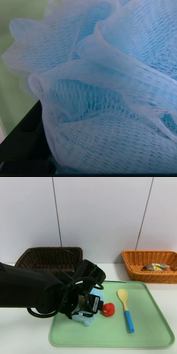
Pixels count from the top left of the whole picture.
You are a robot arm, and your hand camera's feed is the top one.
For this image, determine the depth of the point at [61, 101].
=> 70 millimeters
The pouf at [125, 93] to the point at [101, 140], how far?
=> 21 millimeters
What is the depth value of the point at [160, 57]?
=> 65 millimeters
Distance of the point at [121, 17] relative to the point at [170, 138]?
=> 54 millimeters
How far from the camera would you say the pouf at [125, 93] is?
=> 63 millimeters
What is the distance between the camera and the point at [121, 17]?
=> 67 millimeters
